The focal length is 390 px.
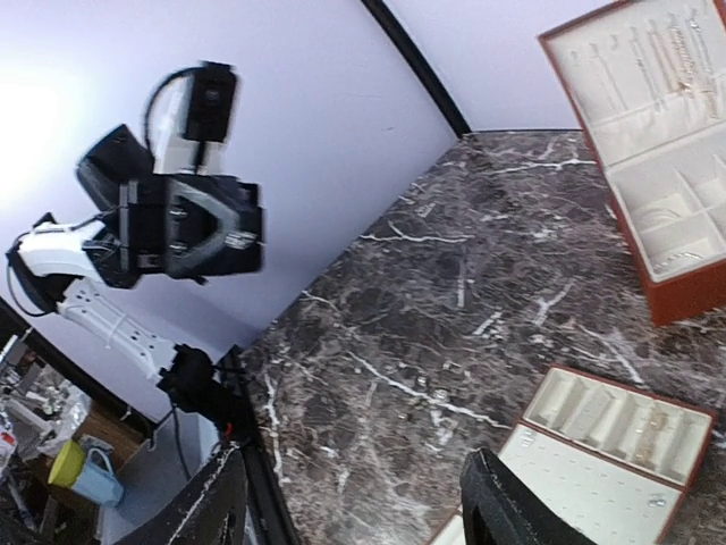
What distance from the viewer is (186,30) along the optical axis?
1.976ft

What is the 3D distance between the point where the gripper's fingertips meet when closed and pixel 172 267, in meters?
0.180

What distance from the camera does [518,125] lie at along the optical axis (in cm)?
70.9

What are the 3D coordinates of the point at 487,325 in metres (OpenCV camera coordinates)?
(0.152, 0.058, 0.419)

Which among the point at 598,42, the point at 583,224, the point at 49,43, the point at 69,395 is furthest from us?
the point at 69,395

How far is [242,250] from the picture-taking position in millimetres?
192

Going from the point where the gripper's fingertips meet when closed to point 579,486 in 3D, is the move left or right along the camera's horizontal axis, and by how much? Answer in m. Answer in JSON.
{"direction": "right", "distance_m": 0.162}

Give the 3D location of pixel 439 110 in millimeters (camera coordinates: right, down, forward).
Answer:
(207, -386, 853)

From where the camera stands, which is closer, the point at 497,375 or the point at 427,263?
the point at 497,375

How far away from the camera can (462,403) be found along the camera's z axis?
368mm

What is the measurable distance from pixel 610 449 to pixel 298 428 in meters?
0.386

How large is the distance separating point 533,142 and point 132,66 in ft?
2.488

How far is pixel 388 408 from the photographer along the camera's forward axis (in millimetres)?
426

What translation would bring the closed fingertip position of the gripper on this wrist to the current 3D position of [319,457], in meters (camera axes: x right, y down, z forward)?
(-0.040, 0.169, 0.340)

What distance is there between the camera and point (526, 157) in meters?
0.602

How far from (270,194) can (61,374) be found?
23.44 inches

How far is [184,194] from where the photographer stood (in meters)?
0.215

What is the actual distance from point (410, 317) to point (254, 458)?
0.296 metres

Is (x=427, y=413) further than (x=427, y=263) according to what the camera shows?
No

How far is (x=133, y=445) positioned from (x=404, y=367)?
0.710 meters

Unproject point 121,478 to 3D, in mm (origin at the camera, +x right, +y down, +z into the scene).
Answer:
(-530, 471, 700)

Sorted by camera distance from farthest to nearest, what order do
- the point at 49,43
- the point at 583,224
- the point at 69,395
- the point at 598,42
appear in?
1. the point at 69,395
2. the point at 49,43
3. the point at 583,224
4. the point at 598,42

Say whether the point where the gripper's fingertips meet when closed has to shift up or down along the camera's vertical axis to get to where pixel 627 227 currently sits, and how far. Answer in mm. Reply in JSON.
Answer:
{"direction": "up", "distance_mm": 96}

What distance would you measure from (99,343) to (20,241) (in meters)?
0.349

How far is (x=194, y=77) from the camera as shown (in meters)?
0.211

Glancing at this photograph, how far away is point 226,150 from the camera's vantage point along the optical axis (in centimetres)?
69.6
